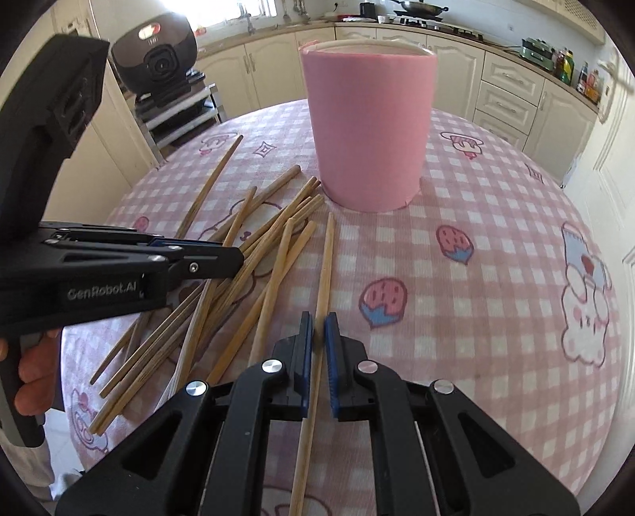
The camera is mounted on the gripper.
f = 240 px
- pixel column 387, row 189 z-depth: 153 mm.
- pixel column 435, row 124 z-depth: 238 mm.
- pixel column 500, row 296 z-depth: 121 mm.
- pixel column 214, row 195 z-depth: 203 mm.
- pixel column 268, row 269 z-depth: 153 mm.
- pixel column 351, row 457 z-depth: 88 mm.
